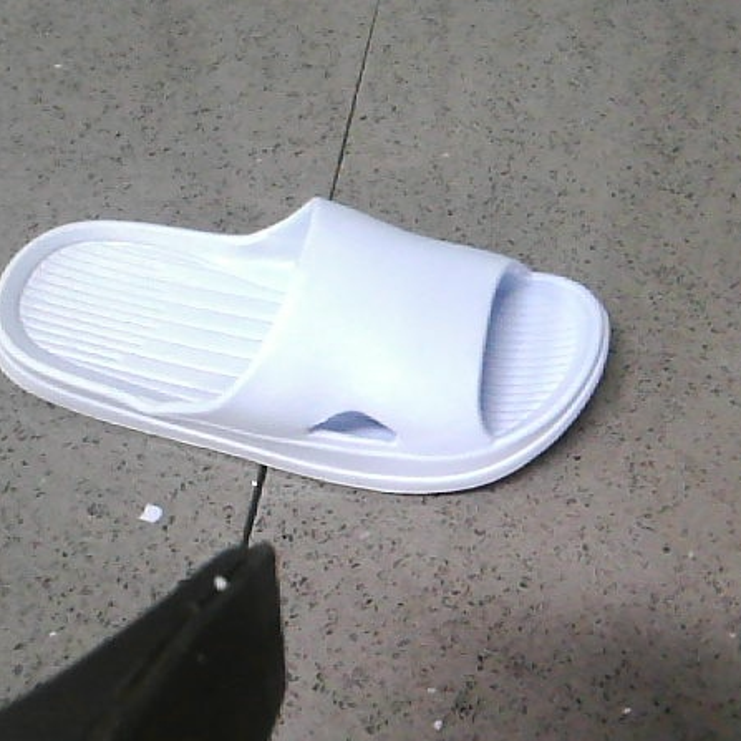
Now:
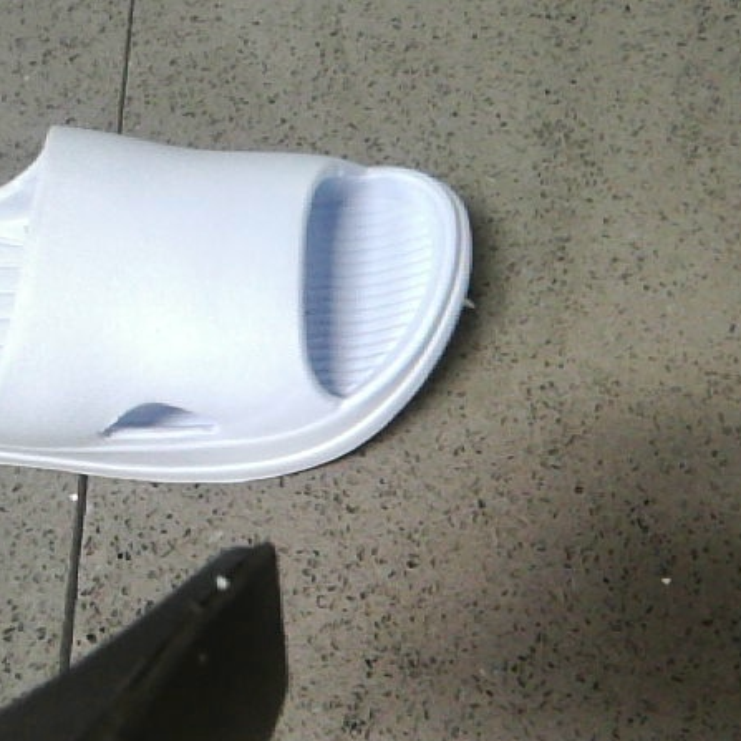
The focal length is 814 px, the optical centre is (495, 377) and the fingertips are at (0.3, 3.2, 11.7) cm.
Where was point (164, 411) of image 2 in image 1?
[360, 421]
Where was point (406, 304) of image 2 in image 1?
[551, 377]
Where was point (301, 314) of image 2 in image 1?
[480, 365]
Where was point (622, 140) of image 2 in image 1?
[722, 289]
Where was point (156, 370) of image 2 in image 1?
[367, 387]
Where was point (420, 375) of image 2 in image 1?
[556, 433]
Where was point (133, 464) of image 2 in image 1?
[315, 462]
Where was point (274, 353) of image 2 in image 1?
[457, 391]
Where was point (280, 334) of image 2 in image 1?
[465, 376]
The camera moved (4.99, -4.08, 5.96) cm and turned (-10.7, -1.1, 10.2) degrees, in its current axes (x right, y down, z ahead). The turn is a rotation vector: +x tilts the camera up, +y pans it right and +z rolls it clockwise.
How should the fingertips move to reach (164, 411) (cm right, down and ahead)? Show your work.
In image 1: (360, 421)
Lens distortion: small
Corrected for the turn = (360, 421) rotated by (10.7, 1.1, -10.2) degrees = (372, 291)
Disparity in x = 372 - 164 = 208 px
Pixels from centre = 372 - 495 = -123 px
Depth = (focal length · move right - pixels from centre · move ahead) / disparity = (814 · 4.99 - (-123) · 5.96) / 208 = (4061.86 - (-733.08)) / 208 = 4794.94 / 208 = 23.1 cm
Right of the camera = (x - centre x) · depth / focal length = (164 - 495) · 23.1 / 814 = -9.4 cm
Down from the camera = (y - centre y) · depth / focal length = (411 - 377) · 23.1 / 814 = 1.0 cm
Offset = (right, down, depth) - fingertips = (-9.4, 1.0, 23.1) - (0.3, 3.2, 11.7) = (-9.7, -2.2, 11.4) cm
Would closing now pinch that exact spot? no
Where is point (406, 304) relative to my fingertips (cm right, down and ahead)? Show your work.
In image 1: (551, 377)
Lens distortion: small
Corrected for the turn = (551, 377) rotated by (10.7, 1.1, -10.2) degrees = (553, 212)
Disparity in x = 553 - 406 = 147 px
Pixels from centre = 553 - 495 = 58 px
Depth = (focal length · move right - pixels from centre · move ahead) / disparity = (814 · 4.99 - 58 · 5.96) / 147 = (4061.86 - 345.68) / 147 = 3716.18 / 147 = 25.3 cm
Right of the camera = (x - centre x) · depth / focal length = (406 - 495) · 25.3 / 814 = -2.8 cm
Down from the camera = (y - centre y) · depth / focal length = (304 - 377) · 25.3 / 814 = -2.3 cm
Offset = (right, down, depth) - fingertips = (-2.8, -2.3, 25.3) - (0.3, 3.2, 11.7) = (-3.1, -5.5, 13.6) cm
Would closing now pinch that exact spot? no
